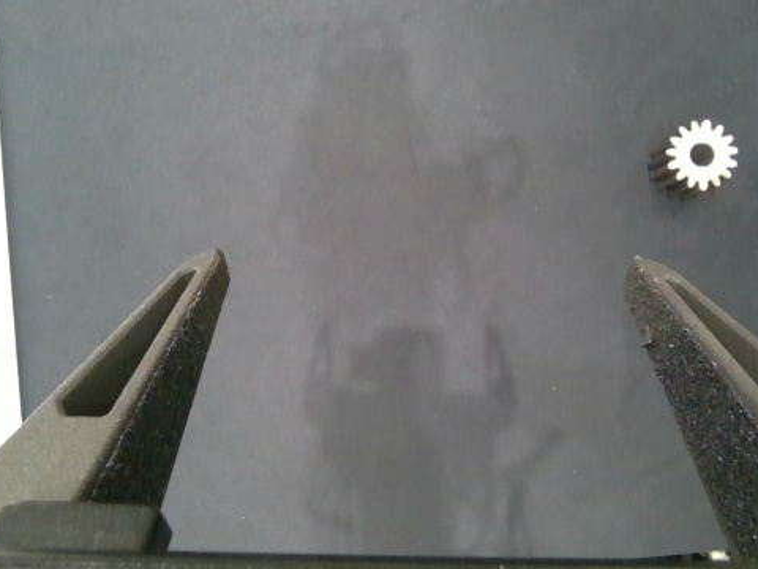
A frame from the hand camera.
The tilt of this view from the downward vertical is 4 degrees.
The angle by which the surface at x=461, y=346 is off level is 0 degrees.
